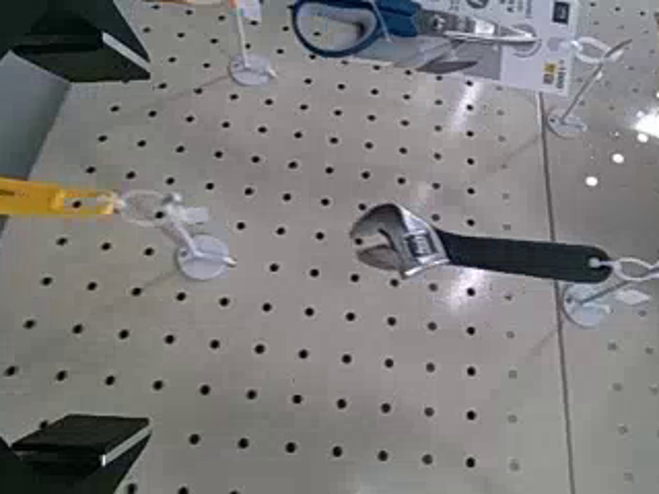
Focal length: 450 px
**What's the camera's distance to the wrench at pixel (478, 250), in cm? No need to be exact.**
It's 24 cm away.

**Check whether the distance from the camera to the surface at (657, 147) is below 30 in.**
Yes

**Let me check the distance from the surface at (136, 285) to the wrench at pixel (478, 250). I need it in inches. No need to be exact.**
It comes to 9 in.

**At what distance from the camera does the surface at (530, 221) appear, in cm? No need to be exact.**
The depth is 35 cm.

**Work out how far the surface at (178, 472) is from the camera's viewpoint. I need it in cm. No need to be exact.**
Somewhere near 27 cm.

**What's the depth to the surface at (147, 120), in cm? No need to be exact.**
Roughly 36 cm from the viewpoint.

